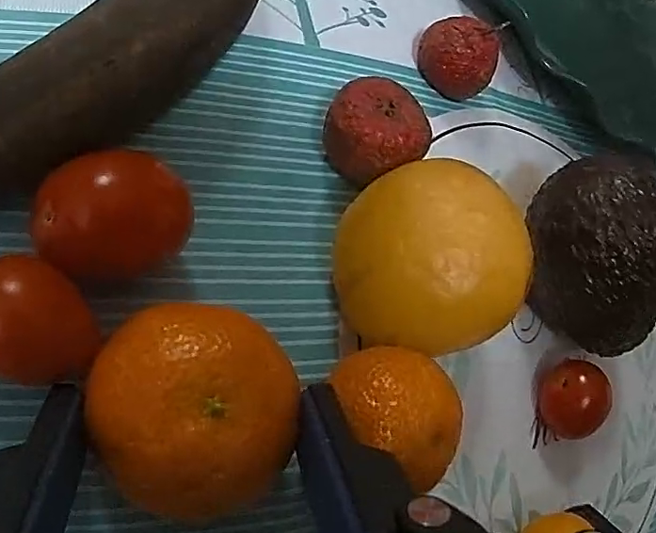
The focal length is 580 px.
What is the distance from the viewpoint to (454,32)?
196mm

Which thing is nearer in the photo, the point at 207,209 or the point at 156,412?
the point at 156,412

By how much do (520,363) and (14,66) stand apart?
17.9 centimetres

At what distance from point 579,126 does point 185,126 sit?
0.668ft

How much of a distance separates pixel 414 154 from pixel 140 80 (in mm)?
79

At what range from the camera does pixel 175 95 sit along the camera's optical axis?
0.135 metres

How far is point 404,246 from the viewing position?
13.1 centimetres

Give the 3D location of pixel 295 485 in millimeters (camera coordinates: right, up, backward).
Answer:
(-6, -56, -141)

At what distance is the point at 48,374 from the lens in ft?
0.336

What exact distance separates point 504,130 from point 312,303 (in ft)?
0.407

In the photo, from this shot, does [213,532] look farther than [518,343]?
No

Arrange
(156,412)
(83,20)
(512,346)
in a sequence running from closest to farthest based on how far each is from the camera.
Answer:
(156,412), (83,20), (512,346)

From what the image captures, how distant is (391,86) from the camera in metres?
0.164

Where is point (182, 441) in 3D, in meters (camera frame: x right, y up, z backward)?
(-0.024, -0.031, -0.095)

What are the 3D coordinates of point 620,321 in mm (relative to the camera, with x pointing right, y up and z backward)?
(99, -18, -175)

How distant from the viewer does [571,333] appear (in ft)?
0.620

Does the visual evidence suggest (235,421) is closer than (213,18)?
Yes

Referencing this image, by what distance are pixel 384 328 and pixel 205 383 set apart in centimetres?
5.2

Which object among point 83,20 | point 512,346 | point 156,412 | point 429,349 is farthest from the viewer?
point 512,346

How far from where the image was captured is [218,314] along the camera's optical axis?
11.1 centimetres

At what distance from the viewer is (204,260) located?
0.146 m

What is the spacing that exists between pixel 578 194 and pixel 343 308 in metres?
0.086

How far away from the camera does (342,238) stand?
0.472 ft
